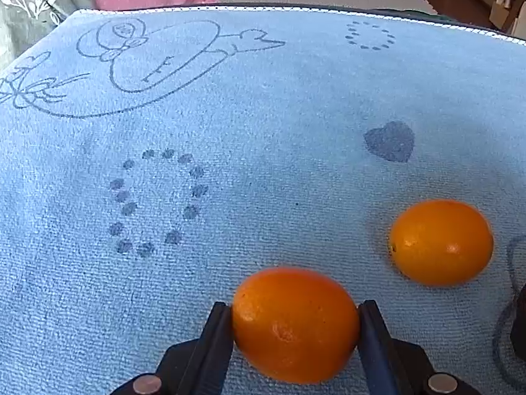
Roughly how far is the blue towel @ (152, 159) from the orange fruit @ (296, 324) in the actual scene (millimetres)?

127

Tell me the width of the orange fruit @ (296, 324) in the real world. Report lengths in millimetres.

38

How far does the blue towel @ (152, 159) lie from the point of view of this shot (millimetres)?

189

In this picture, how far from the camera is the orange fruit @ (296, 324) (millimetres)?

107

